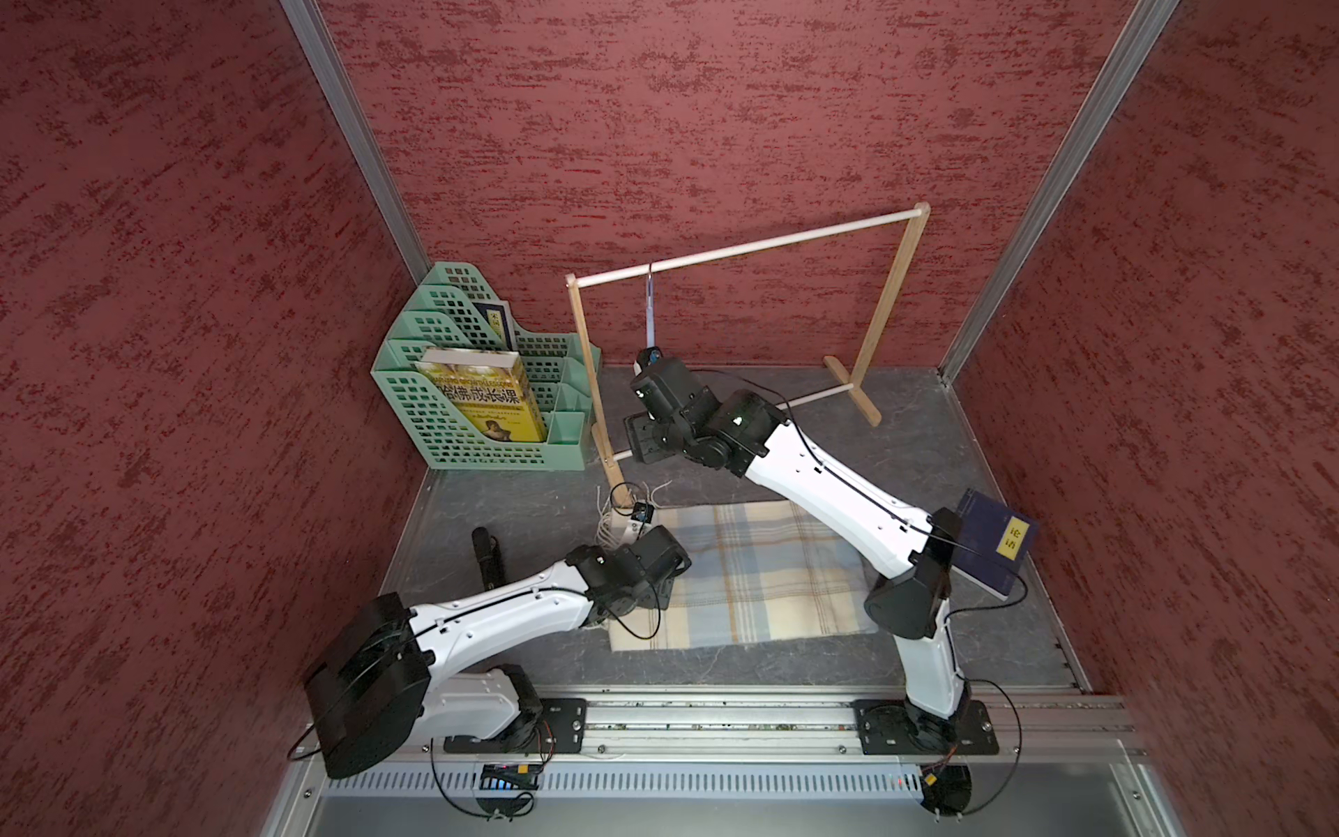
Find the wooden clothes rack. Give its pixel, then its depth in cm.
(858, 388), 117.9 cm
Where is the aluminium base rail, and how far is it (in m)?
(625, 729), 0.769 m
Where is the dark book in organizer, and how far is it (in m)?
(497, 314), 1.104 m
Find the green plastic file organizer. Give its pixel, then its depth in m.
(468, 388), 0.896 m
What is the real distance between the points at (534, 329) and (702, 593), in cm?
71.1
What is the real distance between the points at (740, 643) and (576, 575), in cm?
38.2
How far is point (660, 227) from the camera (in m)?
0.98
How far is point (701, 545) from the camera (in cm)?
92.4
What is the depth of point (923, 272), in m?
1.06
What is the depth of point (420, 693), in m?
0.42
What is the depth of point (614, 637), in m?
0.82
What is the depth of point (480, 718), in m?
0.59
